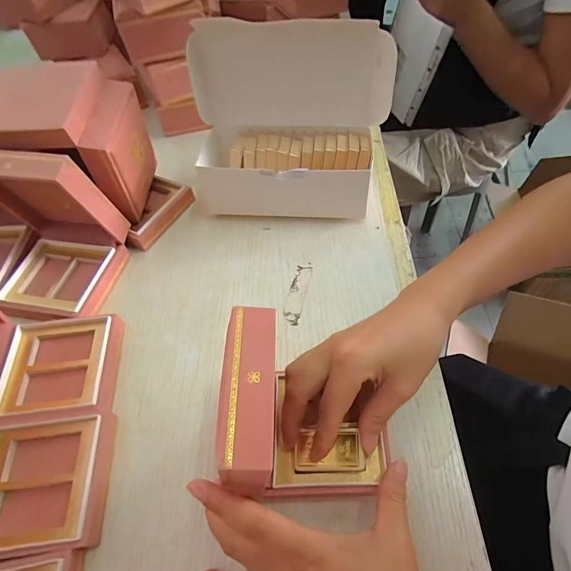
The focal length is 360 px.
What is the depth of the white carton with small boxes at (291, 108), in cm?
35.3
